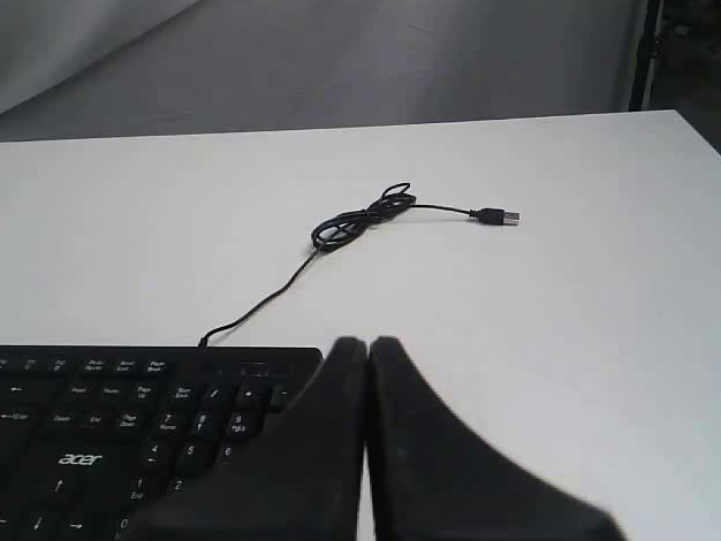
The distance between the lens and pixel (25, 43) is 44.8 in.
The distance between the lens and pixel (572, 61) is 43.2 in.
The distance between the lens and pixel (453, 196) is 21.2 in.
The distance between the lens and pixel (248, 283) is 17.7 in.
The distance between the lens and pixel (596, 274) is 16.9 in.
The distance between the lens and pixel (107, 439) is 12.0 in.
